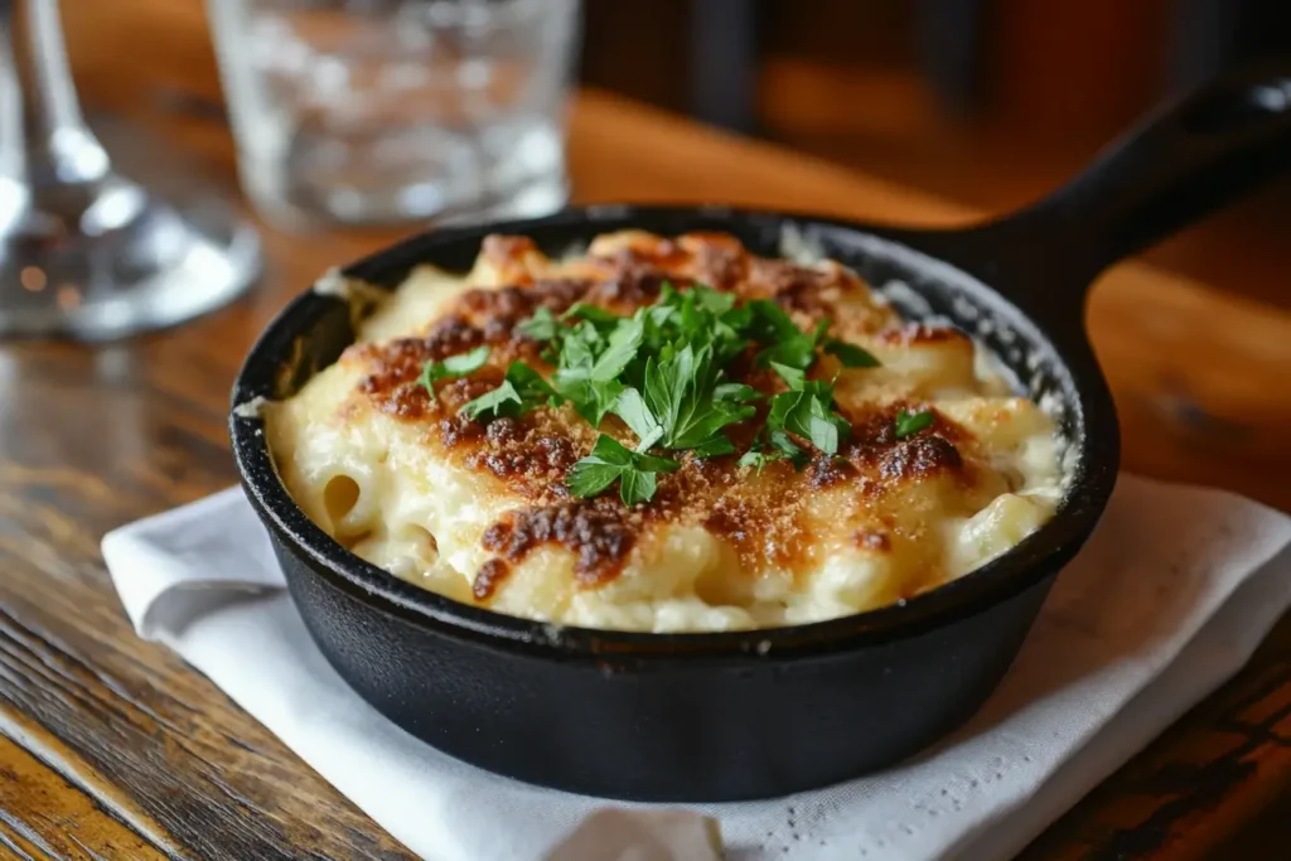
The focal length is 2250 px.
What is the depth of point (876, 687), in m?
0.38
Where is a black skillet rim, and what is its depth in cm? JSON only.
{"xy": [648, 643], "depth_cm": 36.1}
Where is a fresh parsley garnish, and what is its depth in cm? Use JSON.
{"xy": [681, 383], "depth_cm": 41.5}
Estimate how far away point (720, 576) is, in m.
0.39
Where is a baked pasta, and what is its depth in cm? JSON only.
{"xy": [665, 438], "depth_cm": 41.1}
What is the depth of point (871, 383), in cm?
44.1
